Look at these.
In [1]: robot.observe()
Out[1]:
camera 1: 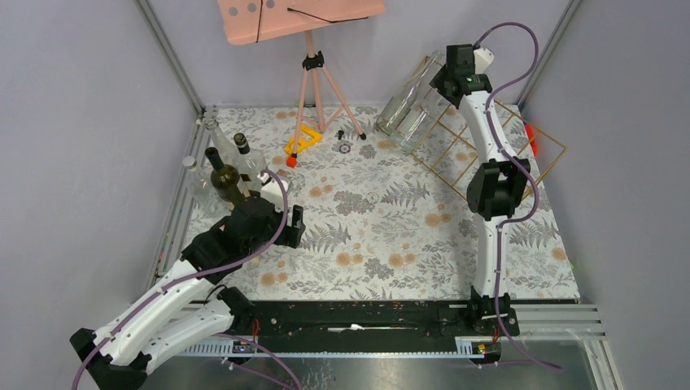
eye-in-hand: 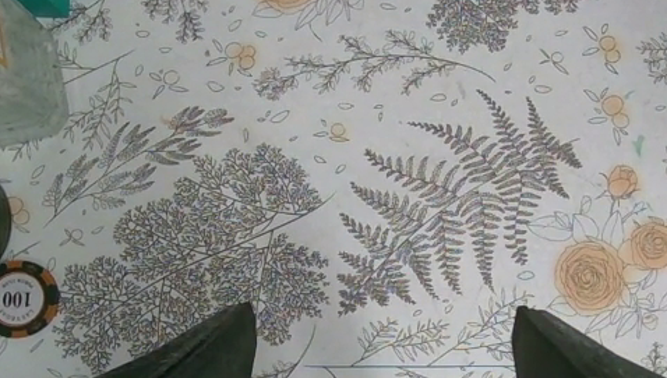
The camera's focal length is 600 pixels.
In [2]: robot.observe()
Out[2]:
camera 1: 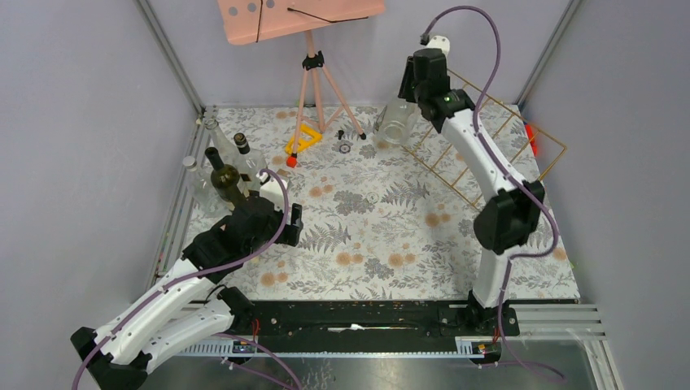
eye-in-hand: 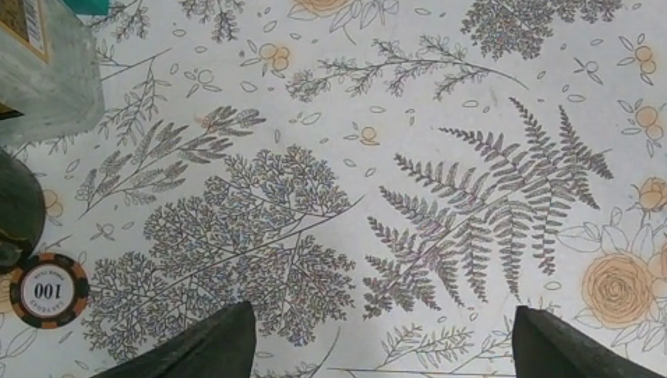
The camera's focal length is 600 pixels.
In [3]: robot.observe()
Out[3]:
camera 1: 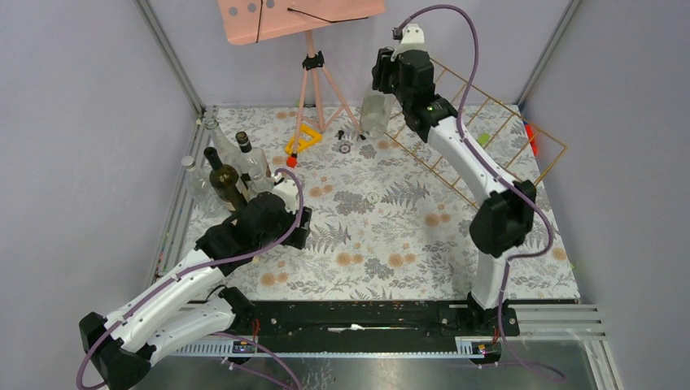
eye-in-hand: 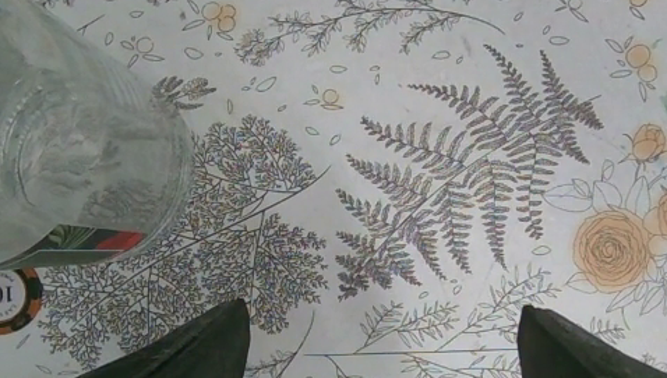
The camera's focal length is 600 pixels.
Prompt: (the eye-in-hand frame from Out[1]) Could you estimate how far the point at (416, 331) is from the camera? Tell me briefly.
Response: It's 311 millimeters away.

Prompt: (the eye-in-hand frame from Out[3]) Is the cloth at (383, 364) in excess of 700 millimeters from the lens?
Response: no

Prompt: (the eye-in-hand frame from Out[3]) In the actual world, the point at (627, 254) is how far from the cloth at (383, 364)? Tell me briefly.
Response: The distance is about 134 millimeters.

